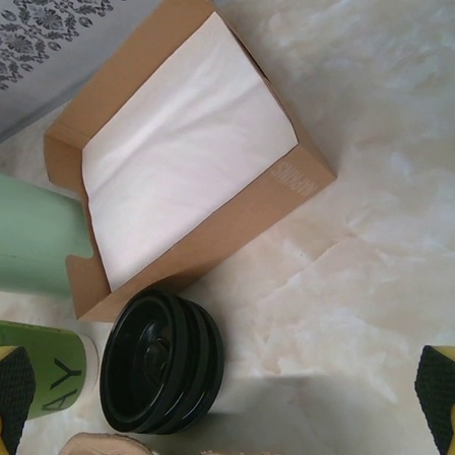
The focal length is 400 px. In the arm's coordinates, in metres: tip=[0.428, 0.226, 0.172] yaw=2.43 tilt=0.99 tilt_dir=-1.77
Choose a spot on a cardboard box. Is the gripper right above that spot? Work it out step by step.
Cardboard box: at (301, 173)
Where the gripper would land: (401, 364)
Gap right in the picture ≈ -0.032 m
Gap up in the picture ≈ 0.109 m
Picture right, in the arm's axes = (cos(yaw), sin(yaw)) = (cos(2.43), sin(2.43)) = (-0.757, 0.653)
Picture up, in the arm's axes = (-sin(yaw), cos(yaw)) = (-0.653, -0.757)
Move = gap right × picture right + gap up × picture up = -0.032 × (-0.757, 0.653) + 0.109 × (-0.653, -0.757) = (-0.047, -0.103) m
Goal = tip + move = (0.428, 0.226) + (-0.047, -0.103) = (0.381, 0.123) m
Length of the move = √((-0.047)² + (-0.103)²) = 0.113 m
Lined up (within 0.02 m)? 0.113 ≥ 0.02, so no
